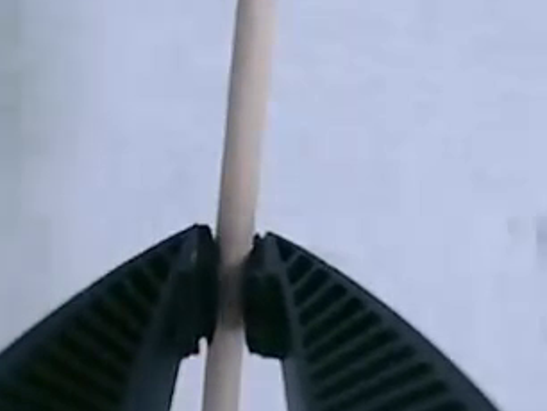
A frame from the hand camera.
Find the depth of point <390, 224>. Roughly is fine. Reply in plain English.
I'd estimate 9 inches.
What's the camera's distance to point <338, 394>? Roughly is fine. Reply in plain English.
The depth is 4 inches.
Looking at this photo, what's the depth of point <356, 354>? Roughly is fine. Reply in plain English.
The camera is 4 inches from point <356, 354>.
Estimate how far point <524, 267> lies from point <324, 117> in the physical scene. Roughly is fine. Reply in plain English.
Roughly 3 inches.
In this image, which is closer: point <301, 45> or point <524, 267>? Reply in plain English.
Closer: point <301, 45>
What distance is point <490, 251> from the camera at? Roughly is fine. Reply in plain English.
9 inches, roughly.
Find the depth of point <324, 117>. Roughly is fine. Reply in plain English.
It's roughly 8 inches from the lens.
